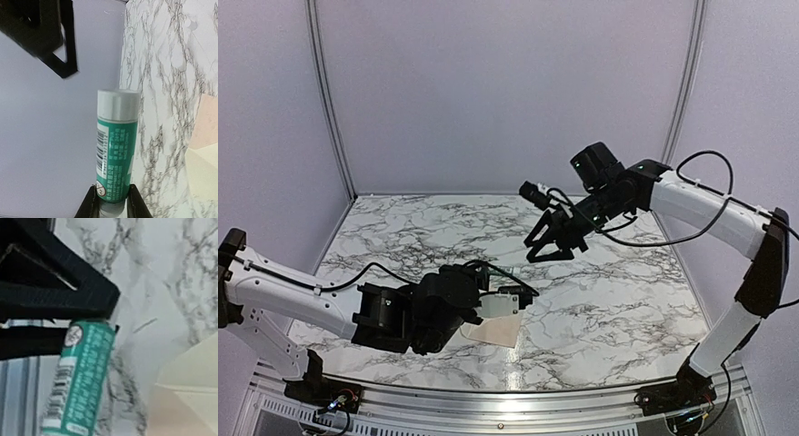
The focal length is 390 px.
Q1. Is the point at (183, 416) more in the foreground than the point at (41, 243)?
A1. nope

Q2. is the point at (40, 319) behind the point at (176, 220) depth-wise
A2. nope

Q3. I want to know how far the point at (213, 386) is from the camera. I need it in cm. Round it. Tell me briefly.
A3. 35 centimeters, roughly.

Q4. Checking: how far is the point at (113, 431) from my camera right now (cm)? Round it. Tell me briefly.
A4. Roughly 36 centimeters from the viewpoint.

